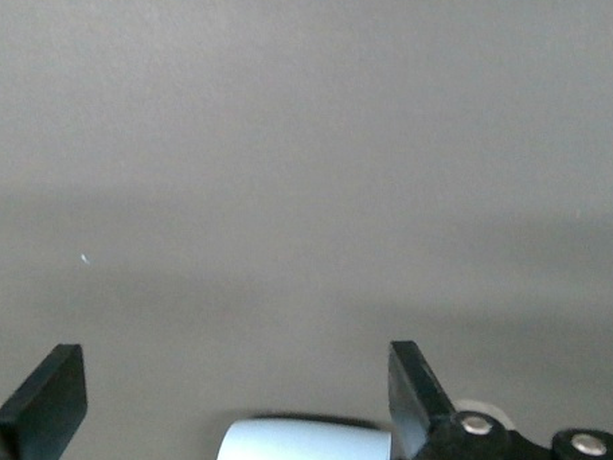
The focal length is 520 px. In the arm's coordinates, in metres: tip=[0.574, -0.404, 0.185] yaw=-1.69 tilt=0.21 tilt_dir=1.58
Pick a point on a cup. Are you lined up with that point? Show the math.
Cup: pixel (301, 459)
Spot straight below the gripper: (314, 239)
Error right in the picture ≈ -0.004 m
Error up in the picture ≈ -0.130 m
Picture right, in the arm's axes = (cos(yaw), sin(yaw)) = (cos(-1.69), sin(-1.69)) = (-0.119, -0.993)
Picture up, in the arm's axes = (-sin(yaw), cos(yaw)) = (0.993, -0.119)
Move = error right × picture right + error up × picture up = -0.004 × (-0.119, -0.993) + (-0.130) × (0.993, -0.119) = (-0.129, 0.019) m
New position = tip + move = (0.574, -0.404) + (-0.129, 0.019) = (0.445, -0.385) m
Length of the move = √((-0.129)² + 0.019²) = 0.130 m
Lined up (within 0.02 m)? 0.130 ≥ 0.02, so no
